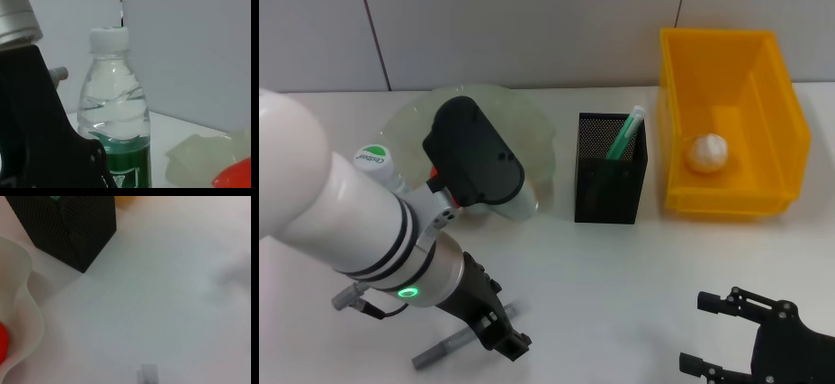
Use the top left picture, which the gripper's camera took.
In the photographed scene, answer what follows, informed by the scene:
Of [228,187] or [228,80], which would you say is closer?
[228,187]

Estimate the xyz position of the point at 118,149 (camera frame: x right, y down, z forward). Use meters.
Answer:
(-0.005, 0.045, 0.453)

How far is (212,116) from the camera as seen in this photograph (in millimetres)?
856

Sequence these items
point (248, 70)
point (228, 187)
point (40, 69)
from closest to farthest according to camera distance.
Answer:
point (40, 69)
point (228, 187)
point (248, 70)

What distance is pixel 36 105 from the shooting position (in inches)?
13.05

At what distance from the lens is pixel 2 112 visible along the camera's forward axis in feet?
1.07

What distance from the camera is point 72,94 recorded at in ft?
3.30

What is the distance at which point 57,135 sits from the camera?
13.27 inches

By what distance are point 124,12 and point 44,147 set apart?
2.332 feet

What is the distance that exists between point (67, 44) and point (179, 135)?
0.28 meters

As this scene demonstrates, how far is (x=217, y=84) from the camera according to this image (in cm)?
83.3

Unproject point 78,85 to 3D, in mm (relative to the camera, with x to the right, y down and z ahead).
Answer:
(-83, -14, 1009)

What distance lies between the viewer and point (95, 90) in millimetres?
457

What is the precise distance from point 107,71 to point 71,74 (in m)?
0.55

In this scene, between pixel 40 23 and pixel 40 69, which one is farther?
pixel 40 23

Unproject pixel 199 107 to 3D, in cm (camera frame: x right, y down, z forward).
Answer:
(11.2, 2.1, 88.0)

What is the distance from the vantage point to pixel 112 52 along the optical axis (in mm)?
449

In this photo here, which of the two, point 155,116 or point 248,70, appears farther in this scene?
point 155,116

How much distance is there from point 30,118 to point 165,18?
0.61 m

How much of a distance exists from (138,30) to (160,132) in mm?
213

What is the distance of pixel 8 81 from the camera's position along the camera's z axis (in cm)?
32.3

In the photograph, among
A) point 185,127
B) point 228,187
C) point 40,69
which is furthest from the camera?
point 185,127

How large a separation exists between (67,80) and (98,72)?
543mm
